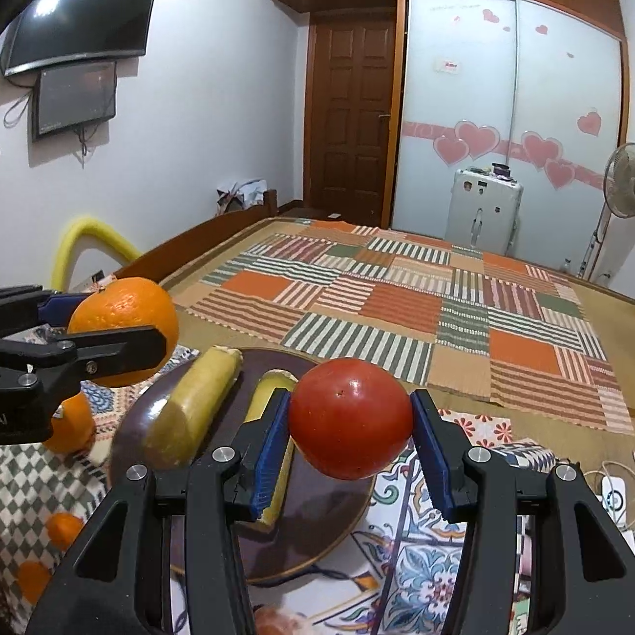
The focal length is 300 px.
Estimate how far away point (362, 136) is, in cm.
221.7
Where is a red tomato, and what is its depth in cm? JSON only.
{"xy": [350, 413], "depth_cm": 9.6}
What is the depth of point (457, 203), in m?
1.45
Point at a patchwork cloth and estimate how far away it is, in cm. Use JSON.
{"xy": [488, 327], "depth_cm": 67.6}
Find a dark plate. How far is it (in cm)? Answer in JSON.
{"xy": [323, 508], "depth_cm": 15.6}
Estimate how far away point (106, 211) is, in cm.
96.8
